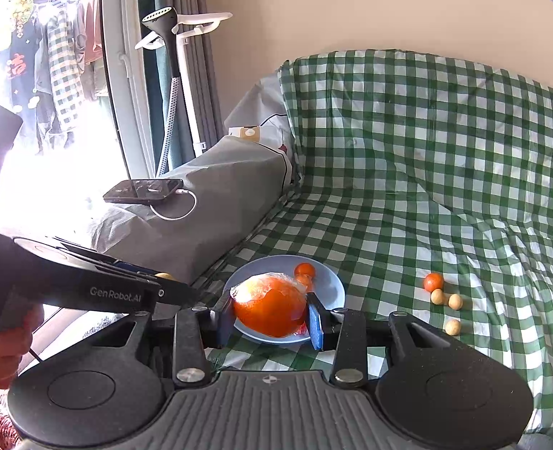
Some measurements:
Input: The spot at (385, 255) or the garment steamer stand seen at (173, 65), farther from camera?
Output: garment steamer stand seen at (173, 65)
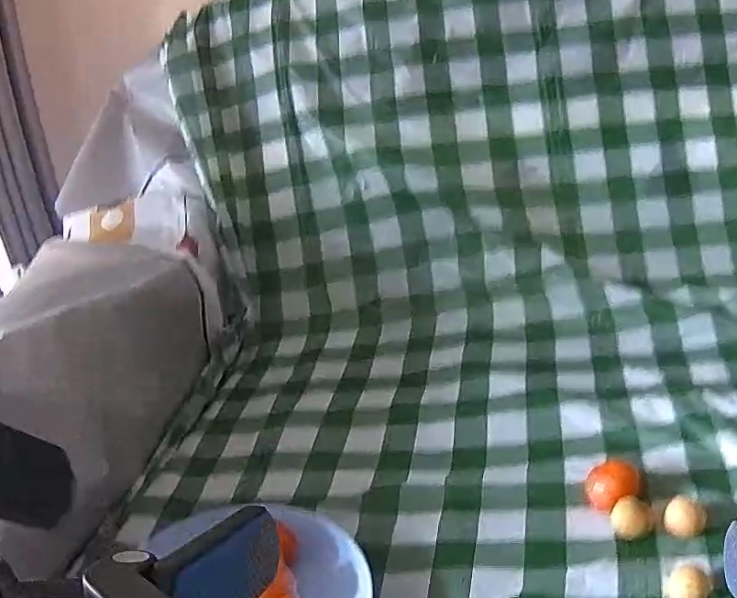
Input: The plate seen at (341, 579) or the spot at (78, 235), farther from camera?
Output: spot at (78, 235)
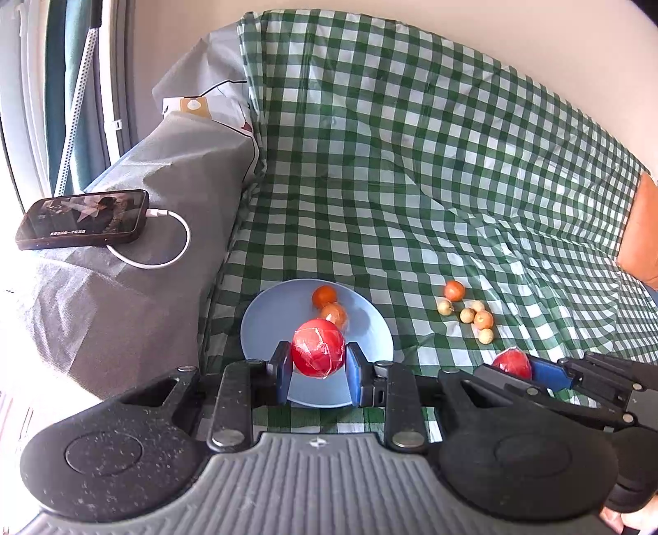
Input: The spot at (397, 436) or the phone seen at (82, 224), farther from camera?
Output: phone seen at (82, 224)
